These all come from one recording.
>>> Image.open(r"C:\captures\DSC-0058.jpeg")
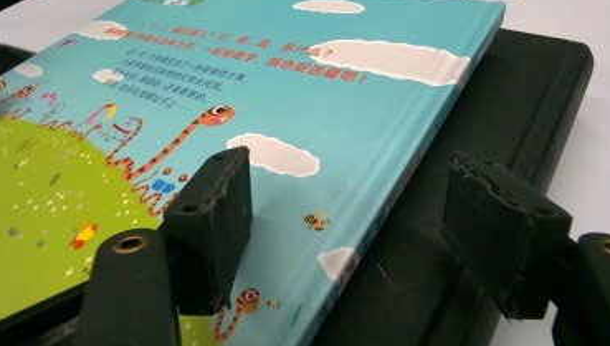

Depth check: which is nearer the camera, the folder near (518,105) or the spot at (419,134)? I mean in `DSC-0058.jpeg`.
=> spot at (419,134)
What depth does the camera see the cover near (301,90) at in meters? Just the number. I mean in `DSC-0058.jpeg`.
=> 0.147
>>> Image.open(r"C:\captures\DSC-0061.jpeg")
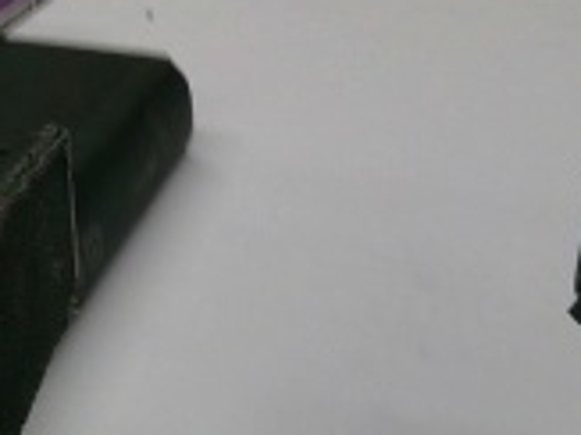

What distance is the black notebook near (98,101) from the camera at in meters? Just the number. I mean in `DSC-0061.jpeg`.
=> 0.237
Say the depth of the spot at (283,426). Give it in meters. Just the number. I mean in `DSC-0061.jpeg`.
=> 0.192
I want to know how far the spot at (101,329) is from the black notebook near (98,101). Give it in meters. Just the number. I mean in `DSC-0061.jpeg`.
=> 0.071
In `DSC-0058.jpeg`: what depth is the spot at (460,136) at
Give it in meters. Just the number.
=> 0.137
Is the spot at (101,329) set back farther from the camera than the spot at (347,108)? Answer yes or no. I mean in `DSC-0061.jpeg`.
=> no
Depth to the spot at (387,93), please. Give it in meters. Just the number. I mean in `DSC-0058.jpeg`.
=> 0.128
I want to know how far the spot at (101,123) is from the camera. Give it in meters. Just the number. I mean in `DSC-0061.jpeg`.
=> 0.227
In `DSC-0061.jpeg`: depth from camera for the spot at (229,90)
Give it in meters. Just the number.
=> 0.322
